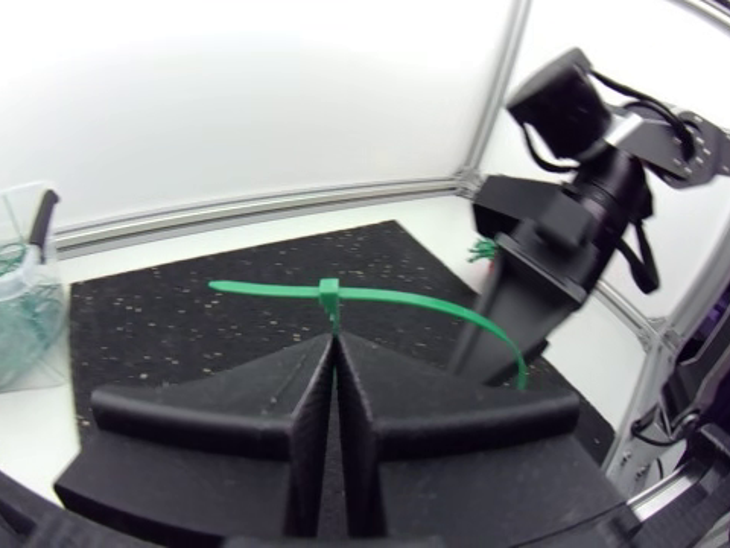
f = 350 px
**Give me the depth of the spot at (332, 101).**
Approx. 22.8 in.

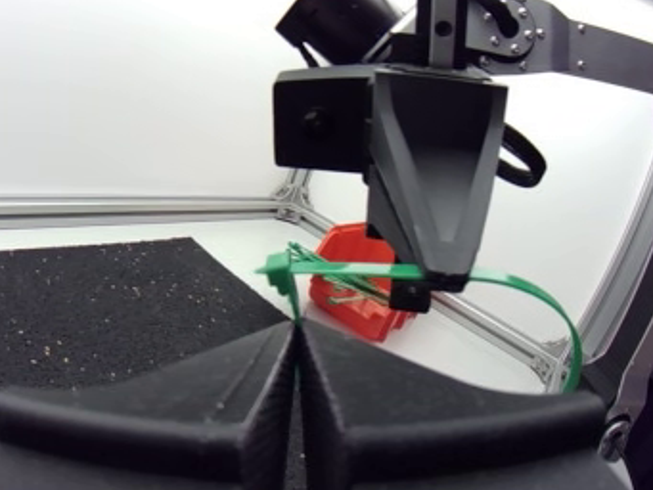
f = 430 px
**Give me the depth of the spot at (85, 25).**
Approx. 19.2 in.

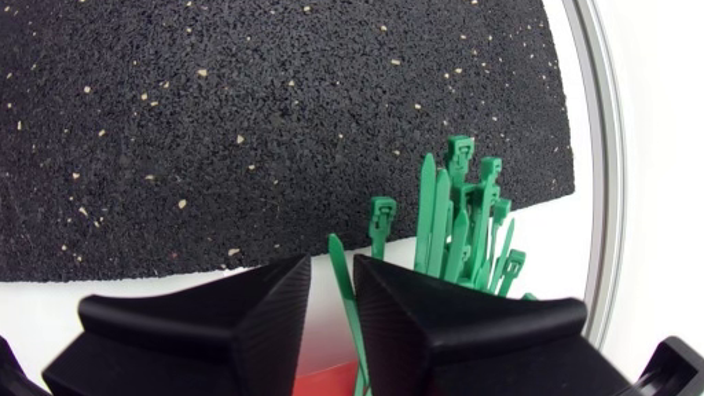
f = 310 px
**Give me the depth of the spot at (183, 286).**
Approx. 6.0 in.

